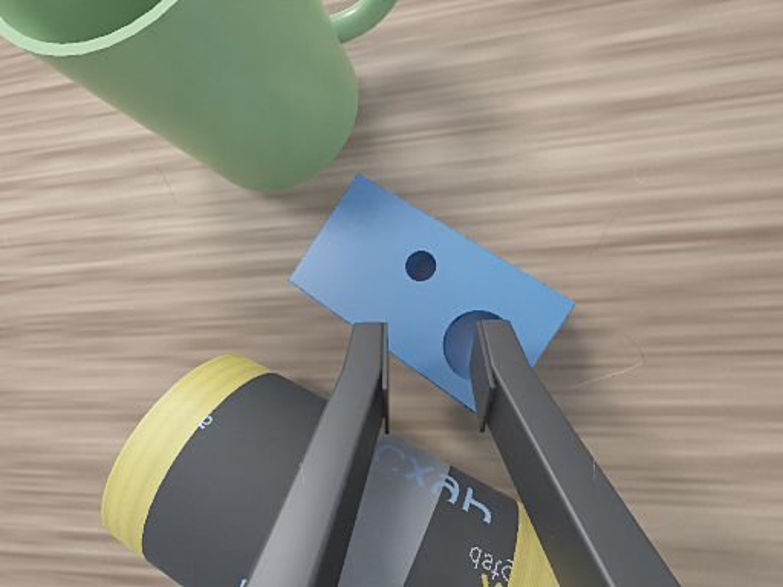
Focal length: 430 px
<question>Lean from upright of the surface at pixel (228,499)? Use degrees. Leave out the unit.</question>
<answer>73</answer>
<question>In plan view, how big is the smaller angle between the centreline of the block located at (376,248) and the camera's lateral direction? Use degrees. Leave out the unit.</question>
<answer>34</answer>
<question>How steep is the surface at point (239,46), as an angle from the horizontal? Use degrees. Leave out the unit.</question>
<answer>90</answer>
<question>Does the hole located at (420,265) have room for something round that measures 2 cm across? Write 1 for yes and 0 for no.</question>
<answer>0</answer>
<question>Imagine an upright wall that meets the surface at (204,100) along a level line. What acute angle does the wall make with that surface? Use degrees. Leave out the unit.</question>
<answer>0</answer>
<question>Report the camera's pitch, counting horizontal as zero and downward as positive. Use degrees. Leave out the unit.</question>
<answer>76</answer>
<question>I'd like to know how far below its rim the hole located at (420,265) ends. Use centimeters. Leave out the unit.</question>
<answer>2</answer>
